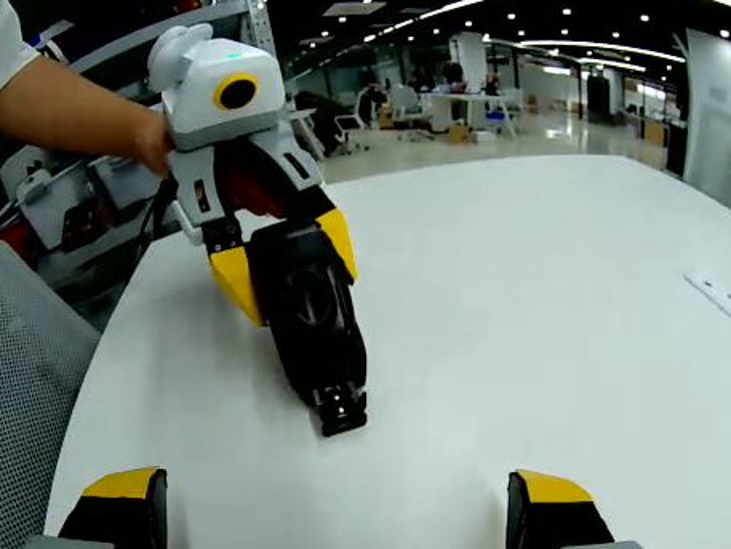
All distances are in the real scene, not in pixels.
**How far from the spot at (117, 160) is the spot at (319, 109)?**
About 349 cm.

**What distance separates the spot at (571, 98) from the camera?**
About 414 cm.

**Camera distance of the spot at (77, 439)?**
About 16 cm.

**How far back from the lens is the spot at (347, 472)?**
About 14 cm.

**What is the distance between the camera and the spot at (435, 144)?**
About 401 cm.

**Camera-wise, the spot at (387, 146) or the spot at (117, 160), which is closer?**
The spot at (117, 160).

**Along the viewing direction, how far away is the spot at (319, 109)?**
About 396 cm.

